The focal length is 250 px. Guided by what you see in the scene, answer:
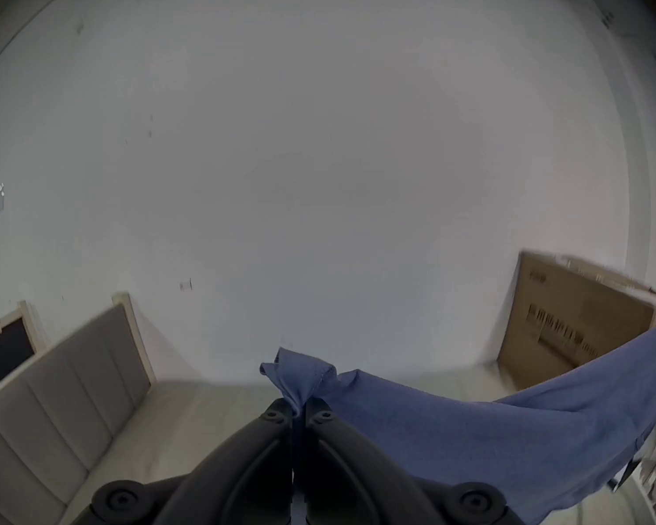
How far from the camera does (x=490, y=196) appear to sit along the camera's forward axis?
762 mm

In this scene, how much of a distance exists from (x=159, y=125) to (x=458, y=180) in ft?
3.266

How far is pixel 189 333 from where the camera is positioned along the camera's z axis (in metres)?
0.772

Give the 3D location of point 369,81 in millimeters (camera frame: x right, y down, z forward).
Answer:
(144, -575, 662)

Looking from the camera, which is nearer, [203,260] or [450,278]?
[203,260]

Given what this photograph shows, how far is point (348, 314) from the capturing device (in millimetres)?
806

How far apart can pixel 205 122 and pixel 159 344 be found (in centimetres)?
81.4

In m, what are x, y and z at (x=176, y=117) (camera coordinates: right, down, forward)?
(-0.467, -0.492, 0.628)

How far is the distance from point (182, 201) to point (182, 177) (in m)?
0.077

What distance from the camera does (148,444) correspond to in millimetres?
462

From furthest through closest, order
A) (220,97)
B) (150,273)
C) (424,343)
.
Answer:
(424,343)
(150,273)
(220,97)

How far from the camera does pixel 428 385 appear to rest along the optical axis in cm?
79.3

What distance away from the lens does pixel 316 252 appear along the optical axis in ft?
2.484

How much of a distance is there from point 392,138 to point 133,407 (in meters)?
1.248

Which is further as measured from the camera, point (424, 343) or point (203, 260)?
point (424, 343)

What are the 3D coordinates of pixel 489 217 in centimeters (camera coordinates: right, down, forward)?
(57.6, -17.4, 77.8)

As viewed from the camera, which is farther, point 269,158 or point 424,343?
point 424,343

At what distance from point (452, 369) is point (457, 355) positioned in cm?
6.2

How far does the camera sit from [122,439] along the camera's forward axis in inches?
17.61

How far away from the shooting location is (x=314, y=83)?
0.652 m

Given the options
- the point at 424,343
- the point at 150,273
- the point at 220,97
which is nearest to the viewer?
the point at 220,97

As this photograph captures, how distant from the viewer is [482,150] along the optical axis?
72.6cm

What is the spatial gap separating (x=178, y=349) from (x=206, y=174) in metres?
0.637
